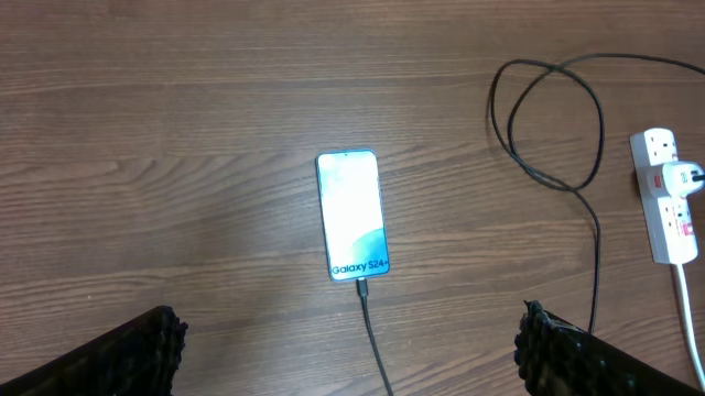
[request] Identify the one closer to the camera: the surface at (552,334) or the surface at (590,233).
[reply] surface at (552,334)
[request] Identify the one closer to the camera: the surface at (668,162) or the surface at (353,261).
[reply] surface at (353,261)
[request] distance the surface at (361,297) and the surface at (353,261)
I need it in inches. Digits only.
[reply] 1.8
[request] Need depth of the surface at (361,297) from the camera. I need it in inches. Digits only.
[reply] 17.3
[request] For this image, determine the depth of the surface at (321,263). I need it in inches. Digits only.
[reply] 17.2
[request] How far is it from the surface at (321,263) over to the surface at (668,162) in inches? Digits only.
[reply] 21.5
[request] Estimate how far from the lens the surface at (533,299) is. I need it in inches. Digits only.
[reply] 19.5
